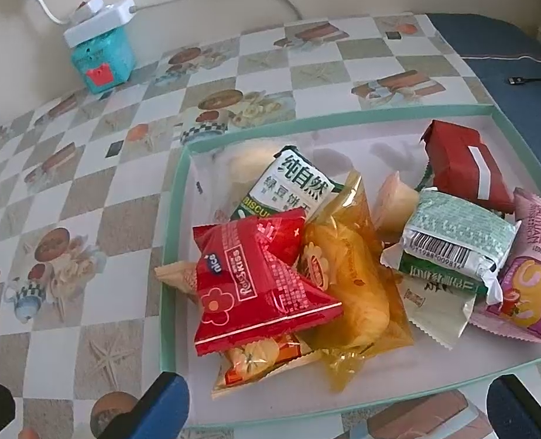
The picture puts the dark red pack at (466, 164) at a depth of 0.212 m.
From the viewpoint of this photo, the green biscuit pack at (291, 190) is 0.226 m away.
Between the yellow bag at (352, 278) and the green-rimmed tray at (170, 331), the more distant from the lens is the green-rimmed tray.
